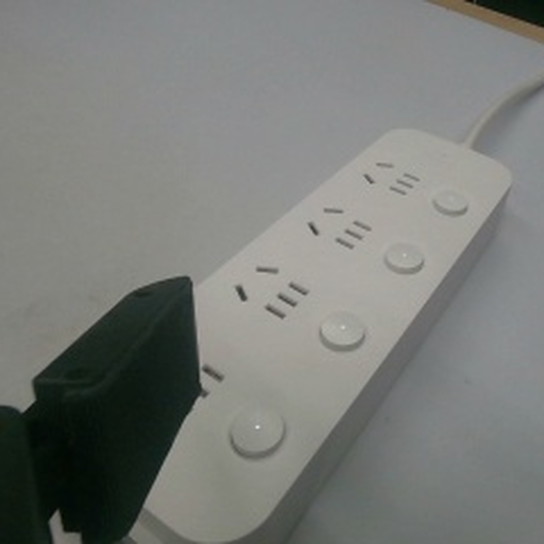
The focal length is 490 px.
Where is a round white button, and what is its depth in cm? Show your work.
Pixel: (257, 431)
Opposite edges: (230, 432), (284, 432)
Apparent size = 284 - 230 = 54 px
True size ≈ 1.4 cm
Depth = focal length * true size / apparent size = 490 * 1.4 / 54 = 12.7 cm
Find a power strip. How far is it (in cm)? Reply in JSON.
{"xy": [323, 302], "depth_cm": 16.8}
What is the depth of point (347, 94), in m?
0.338
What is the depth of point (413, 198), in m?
0.210
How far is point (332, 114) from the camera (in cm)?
31.7
